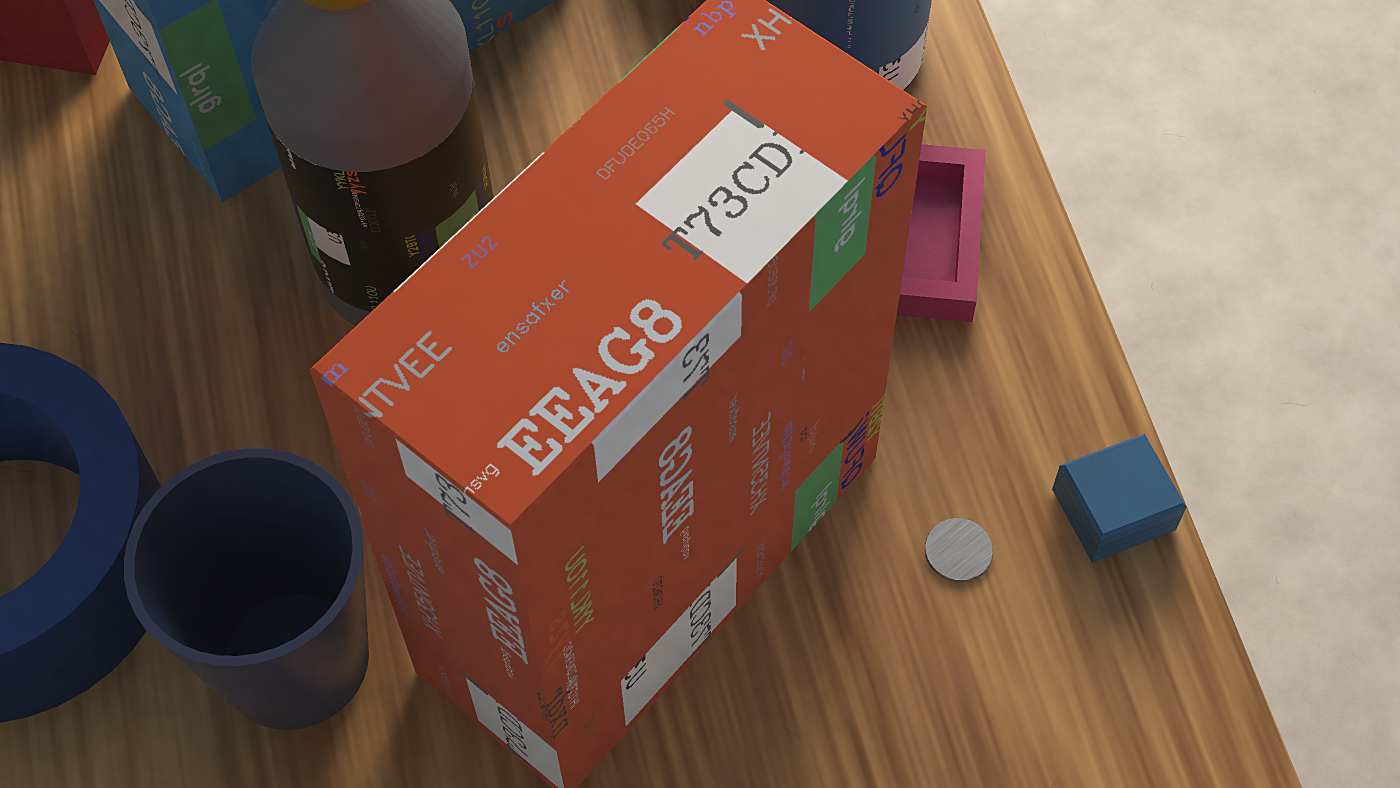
Q: Report the depth value at the block at x=1118, y=497.
A: 138.5 centimeters
B: 66.8 centimeters
C: 46.4 centimeters
D: 96.1 centimeters
A: B
Q: Is the coin at x=958, y=550 in front of the box at x=632, y=379, as seen from the camera?
A: No
B: Yes
A: A
Q: depth of the cup at x=256, y=583
A: 66.0 centimeters
B: 16.1 centimeters
C: 32.6 centimeters
A: A
Q: What's the camera depth reading for the spot at x=667, y=531?
A: 30.7 centimeters
B: 16.8 centimeters
C: 102.7 centimeters
D: 56.2 centimeters
A: D
Q: Tell me how far into the scene the spot at x=1150, y=496 sits, measured from the camera.
A: 130.6 centimeters
B: 66.8 centimeters
A: B
Q: In this picture, how far from the camera is the spot at x=262, y=82?
A: 123.3 centimeters
B: 62.6 centimeters
C: 242.7 centimeters
A: B
Q: When you look at this picture and think about how far things are from the camera, which would you say is nearer, the spot at x=637, y=582 or the spot at x=227, y=633?
A: the spot at x=227, y=633
B: the spot at x=637, y=582
A: B
